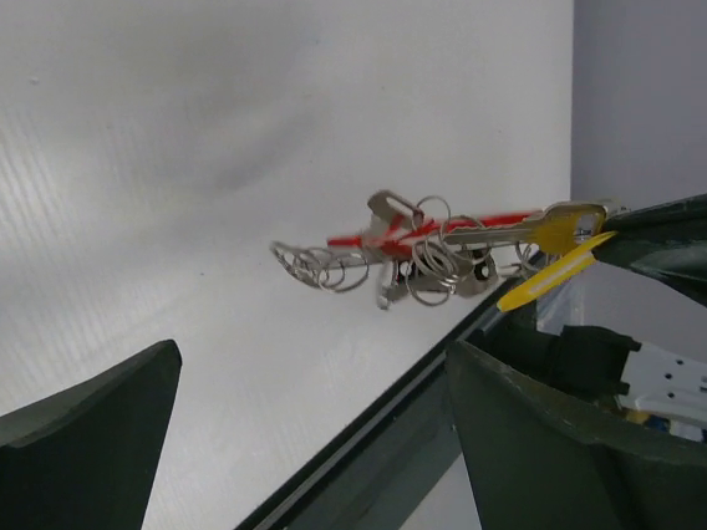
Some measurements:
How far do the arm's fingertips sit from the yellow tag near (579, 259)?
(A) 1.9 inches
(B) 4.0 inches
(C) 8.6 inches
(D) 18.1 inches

(B) 4.0 inches

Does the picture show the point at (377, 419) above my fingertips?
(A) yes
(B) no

(B) no

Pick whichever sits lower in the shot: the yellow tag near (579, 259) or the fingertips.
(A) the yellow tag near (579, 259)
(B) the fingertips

(B) the fingertips

